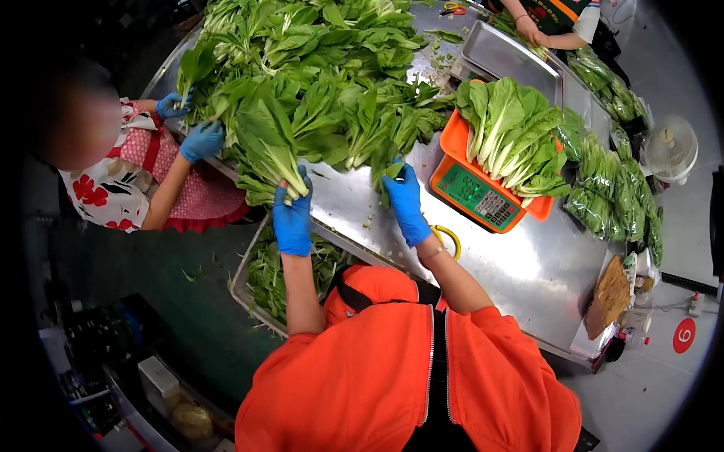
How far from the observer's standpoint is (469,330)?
22.8 centimetres

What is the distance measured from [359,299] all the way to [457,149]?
33.9 cm

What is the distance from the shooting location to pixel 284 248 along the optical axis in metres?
0.375

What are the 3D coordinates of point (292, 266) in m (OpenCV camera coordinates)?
(-0.146, 0.071, 0.387)

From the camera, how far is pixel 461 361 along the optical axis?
20.0 centimetres

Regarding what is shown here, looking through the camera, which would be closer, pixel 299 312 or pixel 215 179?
pixel 299 312

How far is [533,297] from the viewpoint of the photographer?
521 millimetres

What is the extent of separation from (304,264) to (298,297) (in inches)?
2.39

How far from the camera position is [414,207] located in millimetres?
412

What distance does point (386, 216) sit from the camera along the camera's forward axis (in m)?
0.528

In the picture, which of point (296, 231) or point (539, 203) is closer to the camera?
point (296, 231)

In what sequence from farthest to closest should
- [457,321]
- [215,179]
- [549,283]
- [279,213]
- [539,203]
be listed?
[215,179]
[549,283]
[539,203]
[279,213]
[457,321]

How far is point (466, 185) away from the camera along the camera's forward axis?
1.552ft

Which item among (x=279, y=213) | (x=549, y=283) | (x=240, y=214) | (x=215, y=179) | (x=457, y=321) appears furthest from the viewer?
(x=240, y=214)

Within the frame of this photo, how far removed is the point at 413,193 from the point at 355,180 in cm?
16.0

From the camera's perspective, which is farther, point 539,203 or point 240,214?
point 240,214

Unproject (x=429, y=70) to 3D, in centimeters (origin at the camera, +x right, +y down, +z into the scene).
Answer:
(15.7, -44.9, 54.7)

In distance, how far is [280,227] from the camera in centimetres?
36.7

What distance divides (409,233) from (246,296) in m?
1.091

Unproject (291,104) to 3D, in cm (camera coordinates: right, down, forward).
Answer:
(-18.9, -27.3, 44.9)

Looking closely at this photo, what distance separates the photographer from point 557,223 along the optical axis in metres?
0.531

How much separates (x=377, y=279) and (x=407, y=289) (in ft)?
0.187

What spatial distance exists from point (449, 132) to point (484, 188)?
14.5cm
